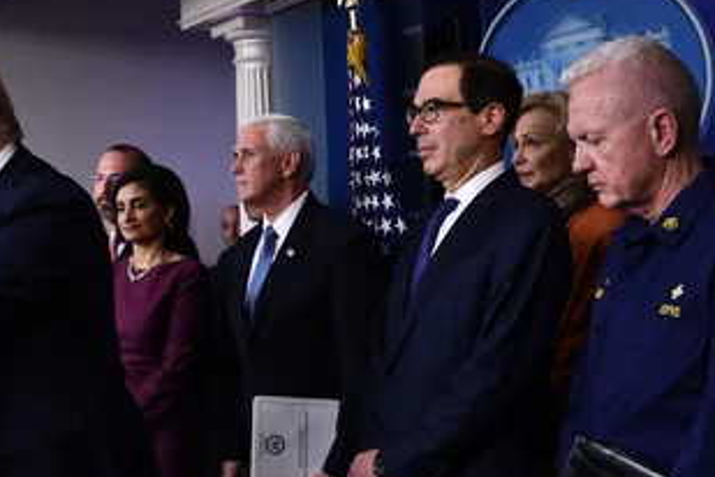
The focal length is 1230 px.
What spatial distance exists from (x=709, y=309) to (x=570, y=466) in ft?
1.05

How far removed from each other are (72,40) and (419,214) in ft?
9.66

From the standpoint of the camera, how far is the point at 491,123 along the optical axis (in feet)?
8.26

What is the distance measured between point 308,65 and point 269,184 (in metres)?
1.69

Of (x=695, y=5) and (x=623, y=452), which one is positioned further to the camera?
(x=695, y=5)

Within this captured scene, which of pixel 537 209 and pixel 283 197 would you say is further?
pixel 283 197

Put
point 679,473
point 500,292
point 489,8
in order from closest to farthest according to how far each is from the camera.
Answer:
point 679,473 < point 500,292 < point 489,8

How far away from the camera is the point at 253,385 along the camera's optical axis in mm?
3062

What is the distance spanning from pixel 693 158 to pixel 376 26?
259 cm

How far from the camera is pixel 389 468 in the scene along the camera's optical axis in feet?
7.75

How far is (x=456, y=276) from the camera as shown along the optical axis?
95.2 inches

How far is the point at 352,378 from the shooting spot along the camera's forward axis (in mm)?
2853

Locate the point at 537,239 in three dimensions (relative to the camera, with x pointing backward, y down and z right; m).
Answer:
(-2.36, 0.00, 0.34)

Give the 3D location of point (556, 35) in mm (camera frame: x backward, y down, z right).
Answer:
(-3807, -620, 607)

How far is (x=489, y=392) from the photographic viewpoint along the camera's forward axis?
2.28 meters

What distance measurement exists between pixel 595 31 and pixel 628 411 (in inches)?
78.5

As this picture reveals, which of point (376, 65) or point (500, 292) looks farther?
point (376, 65)

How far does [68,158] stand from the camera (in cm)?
662

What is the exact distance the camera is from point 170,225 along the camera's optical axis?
3.37m

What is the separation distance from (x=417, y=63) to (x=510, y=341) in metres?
2.27

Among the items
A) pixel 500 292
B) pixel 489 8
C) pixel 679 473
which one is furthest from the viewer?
pixel 489 8

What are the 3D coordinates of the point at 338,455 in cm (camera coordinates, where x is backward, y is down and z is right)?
(-278, 49, -4)

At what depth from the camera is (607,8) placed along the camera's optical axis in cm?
365
